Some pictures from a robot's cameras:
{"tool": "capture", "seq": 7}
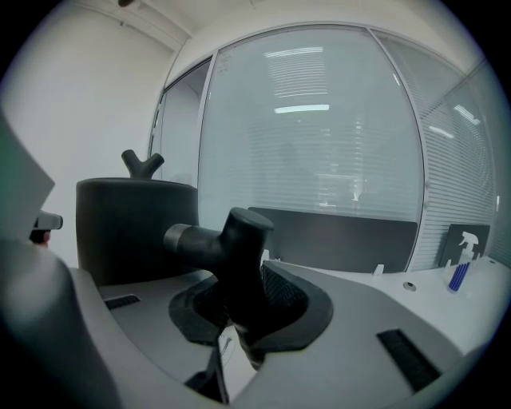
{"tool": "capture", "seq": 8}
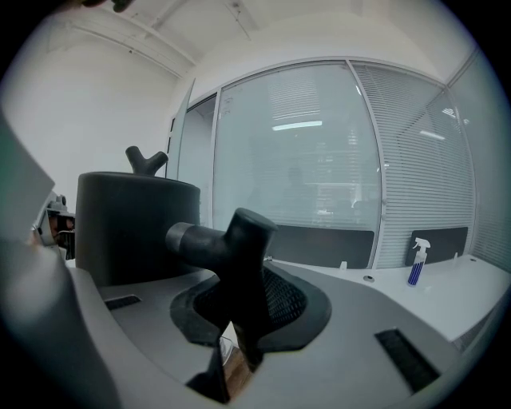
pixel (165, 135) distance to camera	1453 mm
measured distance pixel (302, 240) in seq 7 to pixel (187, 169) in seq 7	1739 mm
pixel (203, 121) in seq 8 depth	1362 mm
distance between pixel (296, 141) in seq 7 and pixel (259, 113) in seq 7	246 mm
